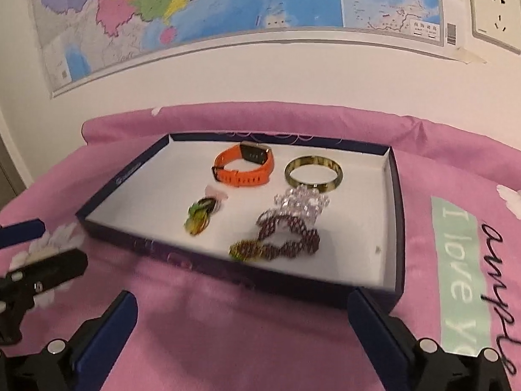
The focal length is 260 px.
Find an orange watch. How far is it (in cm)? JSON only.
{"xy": [257, 153], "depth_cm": 29.0}
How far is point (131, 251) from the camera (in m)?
0.222
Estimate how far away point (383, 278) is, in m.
0.164
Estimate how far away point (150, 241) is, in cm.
19.0
